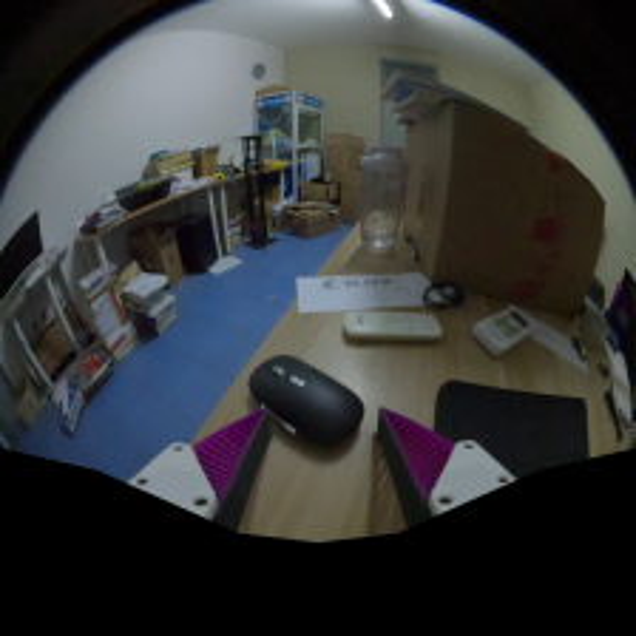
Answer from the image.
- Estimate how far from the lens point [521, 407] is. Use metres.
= 0.18
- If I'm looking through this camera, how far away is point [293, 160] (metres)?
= 2.67
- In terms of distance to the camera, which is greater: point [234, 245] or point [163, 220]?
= point [234, 245]
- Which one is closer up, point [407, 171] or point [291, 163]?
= point [407, 171]
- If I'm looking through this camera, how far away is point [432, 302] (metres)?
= 0.33
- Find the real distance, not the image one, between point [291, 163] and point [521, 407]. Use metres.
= 3.27
